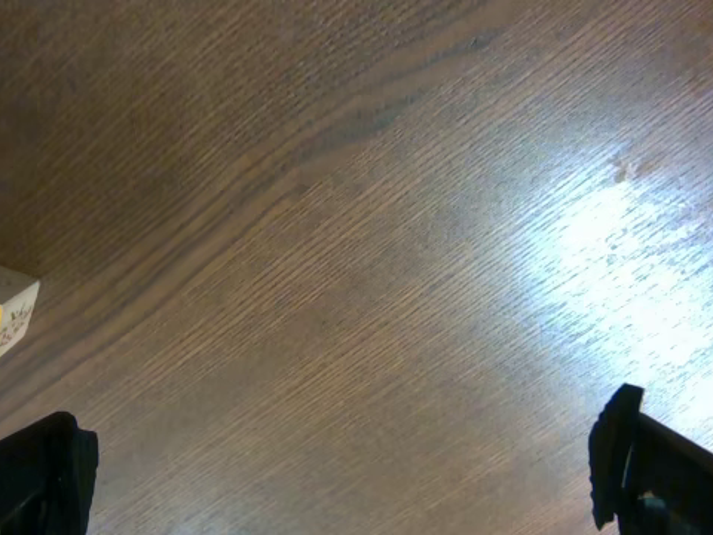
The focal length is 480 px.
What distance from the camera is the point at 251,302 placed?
0.712ft

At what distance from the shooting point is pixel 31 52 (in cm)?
17.4

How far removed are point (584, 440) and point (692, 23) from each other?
20.4 centimetres

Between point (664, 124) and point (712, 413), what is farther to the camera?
point (712, 413)

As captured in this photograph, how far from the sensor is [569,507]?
28.3 cm

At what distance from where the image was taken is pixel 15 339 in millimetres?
197

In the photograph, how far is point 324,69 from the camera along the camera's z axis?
7.56 inches

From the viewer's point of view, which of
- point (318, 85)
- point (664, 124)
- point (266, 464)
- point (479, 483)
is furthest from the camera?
point (479, 483)

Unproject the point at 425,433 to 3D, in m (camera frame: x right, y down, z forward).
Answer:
(0.035, 0.086, 0.253)

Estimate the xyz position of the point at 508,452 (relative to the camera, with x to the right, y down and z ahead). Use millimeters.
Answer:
(81, 99, 265)

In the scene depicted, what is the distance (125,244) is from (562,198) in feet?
0.639

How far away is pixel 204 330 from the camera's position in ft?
0.715

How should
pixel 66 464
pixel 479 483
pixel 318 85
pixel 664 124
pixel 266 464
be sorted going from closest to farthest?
pixel 66 464 → pixel 318 85 → pixel 664 124 → pixel 266 464 → pixel 479 483

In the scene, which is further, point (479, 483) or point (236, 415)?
point (479, 483)

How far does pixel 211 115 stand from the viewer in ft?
0.625

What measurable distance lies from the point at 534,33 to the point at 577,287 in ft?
0.383

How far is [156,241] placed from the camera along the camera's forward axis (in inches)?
7.96

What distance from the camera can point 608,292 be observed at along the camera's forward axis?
0.243 metres

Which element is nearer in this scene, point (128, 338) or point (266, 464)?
point (128, 338)

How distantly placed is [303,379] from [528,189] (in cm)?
13.6

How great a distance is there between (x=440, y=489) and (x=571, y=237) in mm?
149

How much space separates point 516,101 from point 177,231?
0.154 metres

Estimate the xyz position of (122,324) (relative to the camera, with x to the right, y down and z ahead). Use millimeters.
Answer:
(-106, 26, 211)
